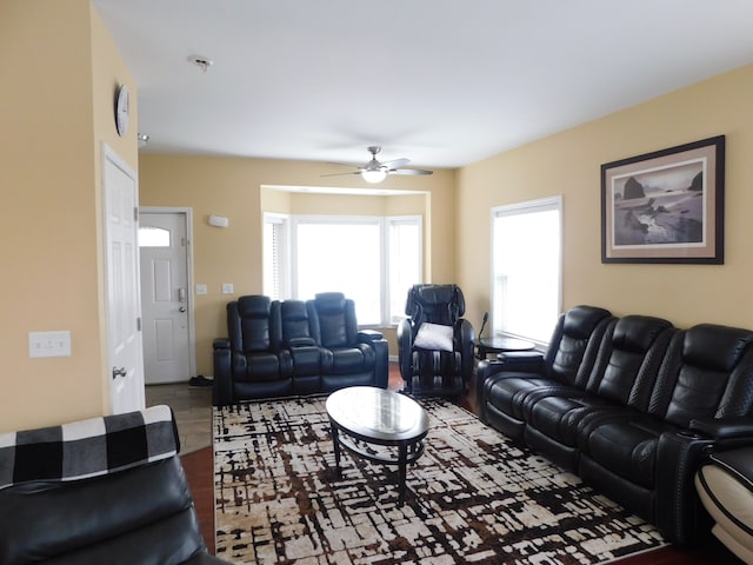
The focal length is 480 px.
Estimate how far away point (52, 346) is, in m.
2.109
